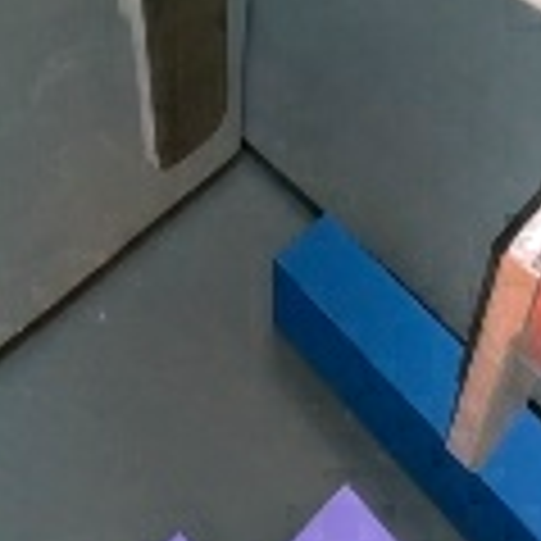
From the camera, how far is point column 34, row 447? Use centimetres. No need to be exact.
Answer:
34
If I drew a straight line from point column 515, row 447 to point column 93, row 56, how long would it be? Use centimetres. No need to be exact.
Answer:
27
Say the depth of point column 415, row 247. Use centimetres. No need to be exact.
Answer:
39
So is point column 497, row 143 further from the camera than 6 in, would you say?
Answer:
Yes
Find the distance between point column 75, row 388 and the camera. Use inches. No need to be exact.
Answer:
14
